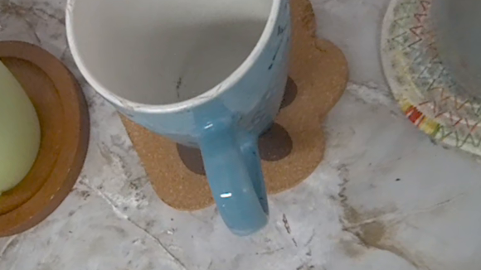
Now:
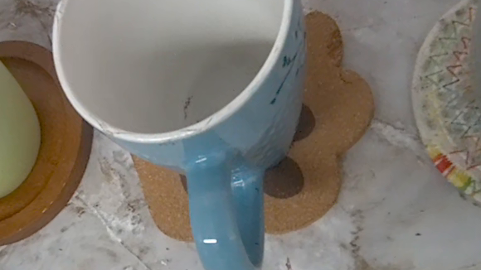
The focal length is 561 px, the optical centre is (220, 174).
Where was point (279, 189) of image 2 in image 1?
[270, 153]
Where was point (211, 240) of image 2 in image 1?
[227, 194]
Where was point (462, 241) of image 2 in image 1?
[436, 181]
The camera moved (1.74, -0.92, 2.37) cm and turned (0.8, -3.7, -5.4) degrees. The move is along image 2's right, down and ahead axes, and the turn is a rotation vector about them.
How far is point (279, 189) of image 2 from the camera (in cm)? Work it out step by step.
Match in image 1: (270, 153)
Lens distortion: small
Corrected for the turn = (270, 153) rotated by (-0.8, 3.7, 5.4) degrees = (308, 167)
Disparity in x = 308 - 279 = 29 px
Pixels from centre = 308 - 220 = 88 px
Depth = (focal length · move right - pixels from centre · move ahead) / disparity = (561 · 1.74 - 88 · 2.37) / 29 = (976.14 - 208.56) / 29 = 767.58 / 29 = 26.5 cm
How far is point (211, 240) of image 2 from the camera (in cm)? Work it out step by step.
Match in image 1: (227, 194)
Lens distortion: small
Corrected for the turn = (227, 194) rotated by (-0.8, 3.7, 5.4) degrees = (261, 204)
Disparity in x = 261 - 211 = 50 px
Pixels from centre = 261 - 220 = 41 px
Depth = (focal length · move right - pixels from centre · move ahead) / disparity = (561 · 1.74 - 41 · 2.37) / 50 = (976.14 - 97.17) / 50 = 878.97 / 50 = 17.6 cm
